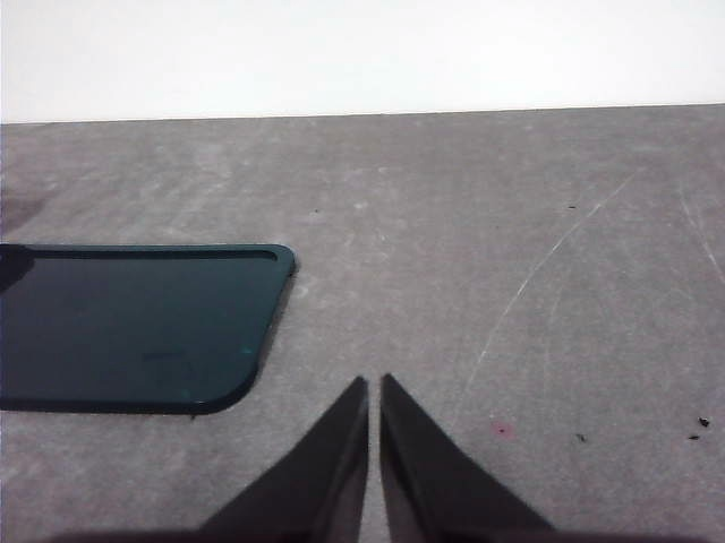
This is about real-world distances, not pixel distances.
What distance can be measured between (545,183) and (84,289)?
15.67 inches

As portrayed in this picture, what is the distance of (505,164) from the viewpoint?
1.716 ft

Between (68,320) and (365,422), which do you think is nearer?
(365,422)

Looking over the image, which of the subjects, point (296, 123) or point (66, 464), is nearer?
point (66, 464)

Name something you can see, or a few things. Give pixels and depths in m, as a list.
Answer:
- dark tray [136, 321]: 0.331 m

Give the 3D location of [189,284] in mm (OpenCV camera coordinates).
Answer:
(-130, 10, 365)

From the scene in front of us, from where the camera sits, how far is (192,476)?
23.7cm

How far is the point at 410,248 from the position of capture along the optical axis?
39.7 cm

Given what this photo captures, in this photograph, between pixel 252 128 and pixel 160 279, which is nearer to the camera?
pixel 160 279

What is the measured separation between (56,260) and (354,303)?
0.245 metres

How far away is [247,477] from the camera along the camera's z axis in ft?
0.772

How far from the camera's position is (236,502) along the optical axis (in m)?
0.073

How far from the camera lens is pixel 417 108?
2.203ft

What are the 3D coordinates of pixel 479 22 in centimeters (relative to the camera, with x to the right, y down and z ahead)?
(12.9, -29.6, 61.1)

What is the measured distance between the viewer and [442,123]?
2.094 ft

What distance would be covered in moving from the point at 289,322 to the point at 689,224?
32.3 centimetres

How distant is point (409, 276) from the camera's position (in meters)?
0.365

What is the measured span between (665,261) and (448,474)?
13.80 inches
